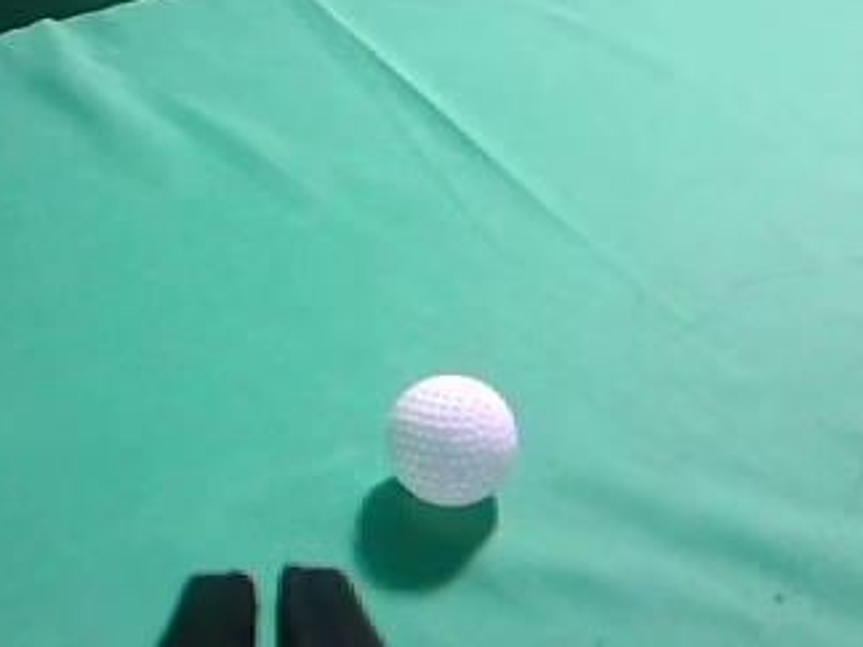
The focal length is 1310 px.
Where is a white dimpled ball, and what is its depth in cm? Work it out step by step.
Pixel: (451, 422)
Endpoints: (454, 376), (454, 507)
Size in the image = 507 − 376 = 131 px
True size ≈ 4.0 cm
Depth = focal length × true size / size in the image = 1310 × 4.0 / 131 = 40.0 cm
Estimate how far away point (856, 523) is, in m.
0.392
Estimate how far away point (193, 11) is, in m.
0.701
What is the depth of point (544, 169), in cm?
55.3
